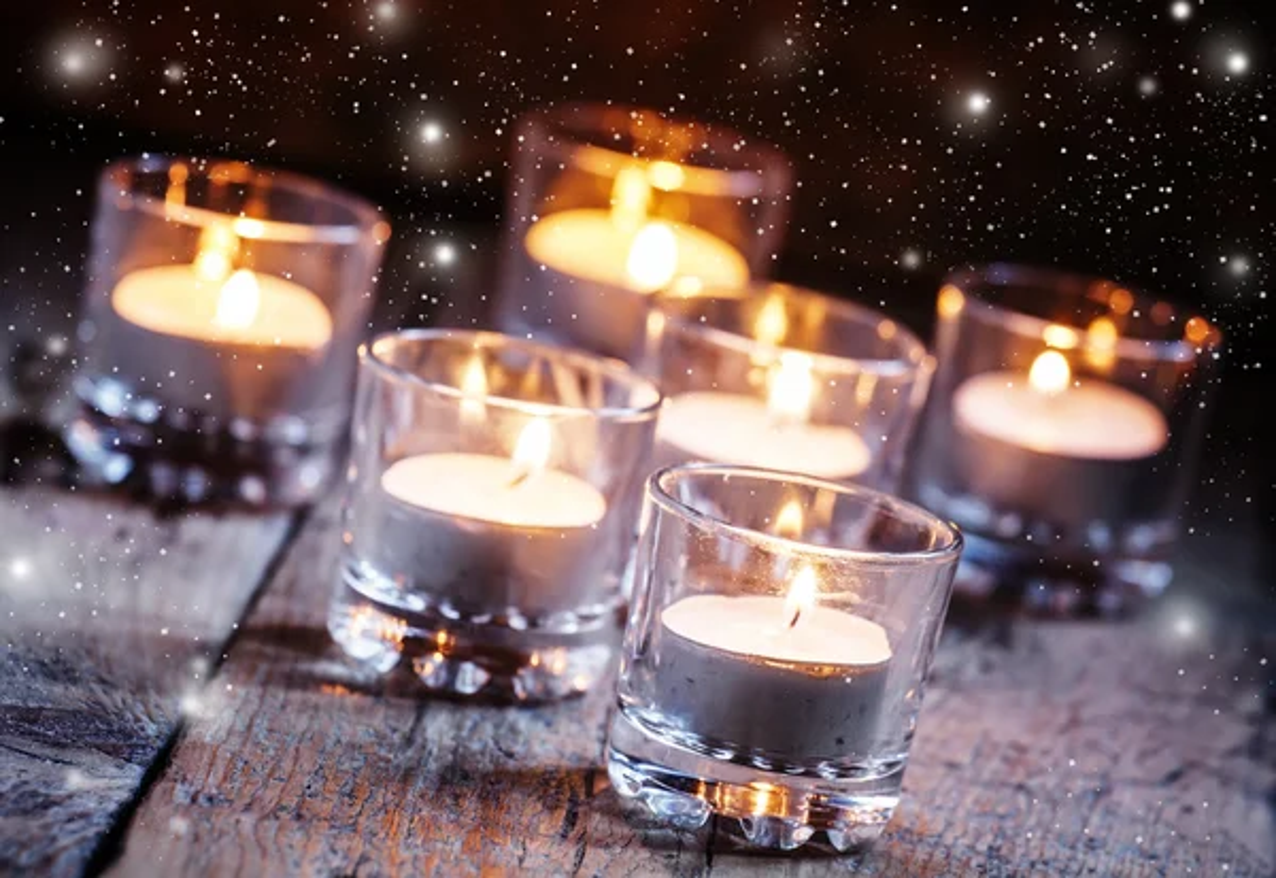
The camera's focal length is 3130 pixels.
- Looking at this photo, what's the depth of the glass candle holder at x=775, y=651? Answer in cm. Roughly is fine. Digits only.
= 51
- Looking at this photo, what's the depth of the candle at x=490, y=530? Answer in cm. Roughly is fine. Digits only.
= 55
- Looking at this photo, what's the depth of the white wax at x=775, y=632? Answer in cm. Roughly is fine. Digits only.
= 52
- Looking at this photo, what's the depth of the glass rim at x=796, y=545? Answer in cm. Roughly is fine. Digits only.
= 51
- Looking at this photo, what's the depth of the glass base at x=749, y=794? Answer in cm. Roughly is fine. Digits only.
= 51
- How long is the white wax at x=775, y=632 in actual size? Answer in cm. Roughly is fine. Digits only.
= 4
